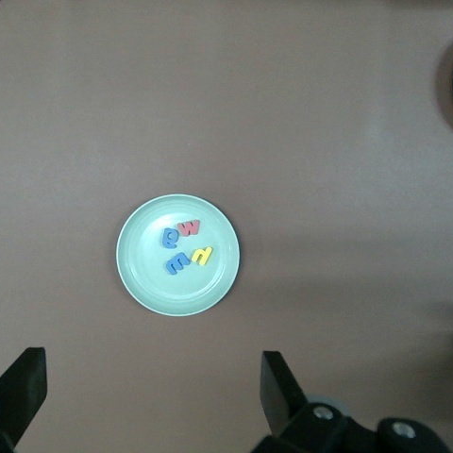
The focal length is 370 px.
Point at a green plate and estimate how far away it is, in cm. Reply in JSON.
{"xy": [177, 277], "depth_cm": 61.5}
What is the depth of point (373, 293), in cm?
61.2
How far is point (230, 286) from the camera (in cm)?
59.4
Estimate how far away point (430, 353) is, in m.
0.61
